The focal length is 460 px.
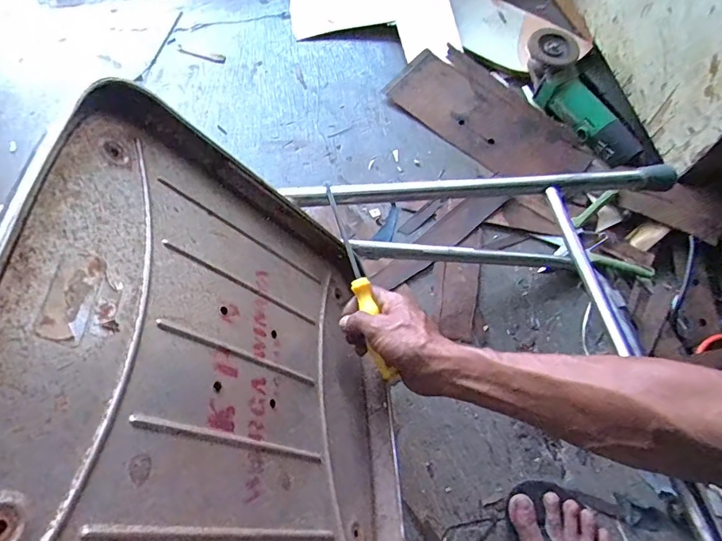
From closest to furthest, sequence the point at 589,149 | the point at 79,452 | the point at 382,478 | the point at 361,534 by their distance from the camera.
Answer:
1. the point at 79,452
2. the point at 361,534
3. the point at 382,478
4. the point at 589,149

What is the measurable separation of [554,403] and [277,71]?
75.0 cm

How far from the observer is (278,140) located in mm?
794

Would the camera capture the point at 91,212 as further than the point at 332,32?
No

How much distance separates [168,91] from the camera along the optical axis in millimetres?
826

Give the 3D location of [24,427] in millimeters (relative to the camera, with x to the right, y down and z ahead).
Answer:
(-173, 81, 235)

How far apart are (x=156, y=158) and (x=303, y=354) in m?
0.223

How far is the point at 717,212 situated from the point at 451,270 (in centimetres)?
41.8

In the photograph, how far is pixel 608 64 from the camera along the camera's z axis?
0.787 meters

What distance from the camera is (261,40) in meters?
0.883

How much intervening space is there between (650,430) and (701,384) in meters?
0.047

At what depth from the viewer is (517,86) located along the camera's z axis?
82.7cm

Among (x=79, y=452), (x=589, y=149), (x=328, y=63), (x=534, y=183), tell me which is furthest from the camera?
(x=328, y=63)

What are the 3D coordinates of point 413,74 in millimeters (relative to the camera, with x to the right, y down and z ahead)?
(94, -350, 817)

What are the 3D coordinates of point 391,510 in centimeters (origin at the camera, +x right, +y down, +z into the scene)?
(3.0, 23.9, 45.4)

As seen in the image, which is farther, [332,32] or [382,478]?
[332,32]

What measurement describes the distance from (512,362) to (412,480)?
288 millimetres

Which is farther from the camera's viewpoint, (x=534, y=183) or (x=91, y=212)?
(x=534, y=183)

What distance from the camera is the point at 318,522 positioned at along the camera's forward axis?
38.1 centimetres

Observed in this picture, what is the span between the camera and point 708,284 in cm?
69.0

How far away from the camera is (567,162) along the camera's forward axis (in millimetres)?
793

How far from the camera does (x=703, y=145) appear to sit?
0.649 m

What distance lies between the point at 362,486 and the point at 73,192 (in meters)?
0.361
